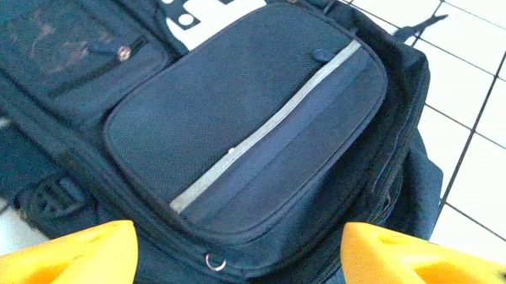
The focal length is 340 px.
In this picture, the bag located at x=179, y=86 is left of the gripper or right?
Left
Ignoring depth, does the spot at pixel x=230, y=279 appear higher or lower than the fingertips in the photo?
Lower
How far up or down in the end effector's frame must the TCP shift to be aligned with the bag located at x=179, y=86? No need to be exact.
3 cm down
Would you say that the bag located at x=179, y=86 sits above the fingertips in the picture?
Yes
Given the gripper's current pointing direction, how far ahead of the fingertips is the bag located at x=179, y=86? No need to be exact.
About 20 cm
